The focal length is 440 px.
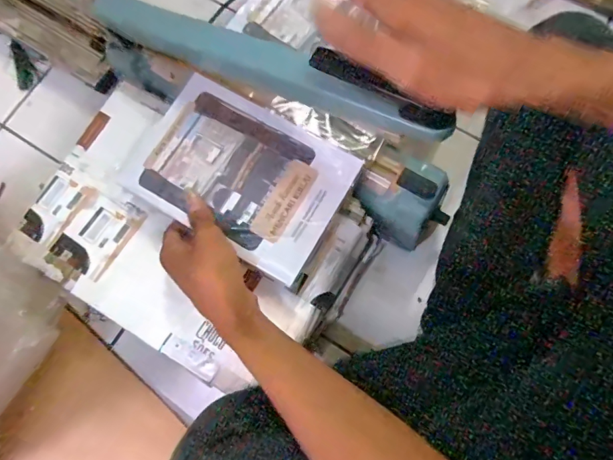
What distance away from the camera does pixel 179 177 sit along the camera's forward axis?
0.427 meters

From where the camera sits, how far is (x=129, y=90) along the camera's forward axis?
19.37 inches

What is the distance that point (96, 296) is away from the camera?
0.439m

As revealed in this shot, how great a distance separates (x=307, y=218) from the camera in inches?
16.37

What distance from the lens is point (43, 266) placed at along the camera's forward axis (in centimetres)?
45.2

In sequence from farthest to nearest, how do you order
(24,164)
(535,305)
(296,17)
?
1. (24,164)
2. (296,17)
3. (535,305)

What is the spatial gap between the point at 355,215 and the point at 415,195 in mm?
63

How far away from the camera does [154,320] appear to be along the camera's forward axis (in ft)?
1.423

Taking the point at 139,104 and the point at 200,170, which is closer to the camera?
the point at 200,170

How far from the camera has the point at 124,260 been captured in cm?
45.0

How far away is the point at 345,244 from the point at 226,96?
0.192 metres

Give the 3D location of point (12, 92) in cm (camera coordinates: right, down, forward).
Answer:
(-39.5, -18.5, 59.1)

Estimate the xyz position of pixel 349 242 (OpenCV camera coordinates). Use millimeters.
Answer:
(44, 12, 445)

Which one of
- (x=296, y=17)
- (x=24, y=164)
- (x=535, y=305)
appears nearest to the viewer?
(x=535, y=305)

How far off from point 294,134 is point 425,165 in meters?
0.134

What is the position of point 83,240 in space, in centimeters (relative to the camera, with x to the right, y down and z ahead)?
(-22.9, 1.1, 45.4)

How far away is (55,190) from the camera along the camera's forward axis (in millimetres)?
468

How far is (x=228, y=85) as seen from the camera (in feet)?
1.456

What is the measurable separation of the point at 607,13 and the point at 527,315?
42.7 centimetres

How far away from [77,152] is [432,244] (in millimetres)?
405

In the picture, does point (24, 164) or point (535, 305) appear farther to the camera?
point (24, 164)

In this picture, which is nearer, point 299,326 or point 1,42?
point 299,326

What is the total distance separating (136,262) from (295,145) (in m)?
0.200
